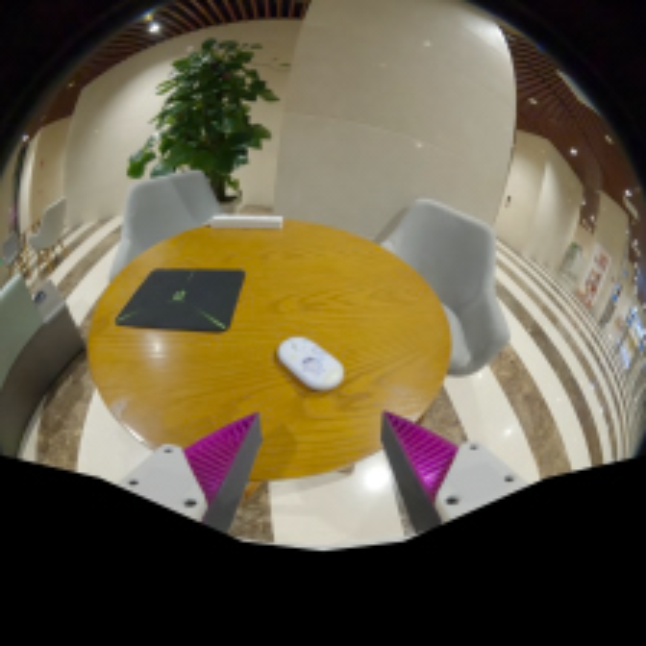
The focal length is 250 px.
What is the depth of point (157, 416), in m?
0.258
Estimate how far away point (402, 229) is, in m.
1.166
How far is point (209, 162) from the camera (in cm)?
129.2
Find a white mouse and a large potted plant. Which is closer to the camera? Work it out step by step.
White mouse: at (307, 361), depth ≈ 34.3 cm
Large potted plant: at (206, 125), depth ≈ 114.4 cm
Comparison: 34.3 < 114.4
Answer: white mouse
